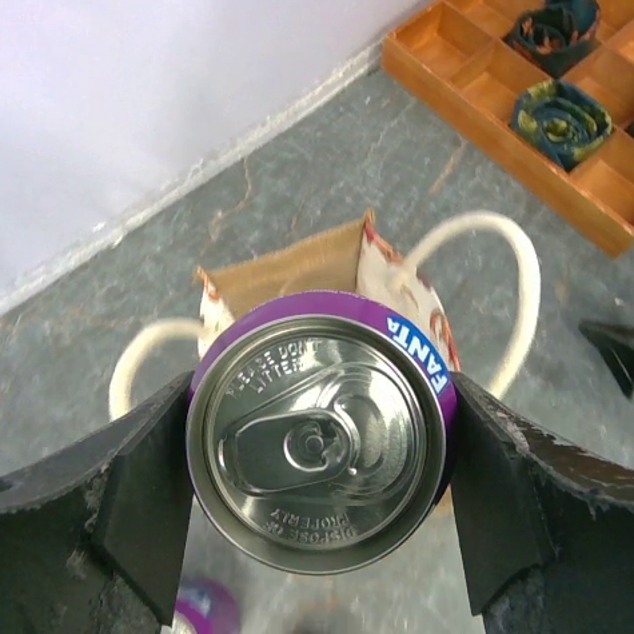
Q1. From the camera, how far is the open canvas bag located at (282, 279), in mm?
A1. 370

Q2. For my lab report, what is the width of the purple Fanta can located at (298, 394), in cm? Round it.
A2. 5

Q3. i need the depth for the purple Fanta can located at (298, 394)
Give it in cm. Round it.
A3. 11

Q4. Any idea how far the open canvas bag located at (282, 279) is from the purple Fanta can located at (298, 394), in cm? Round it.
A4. 27

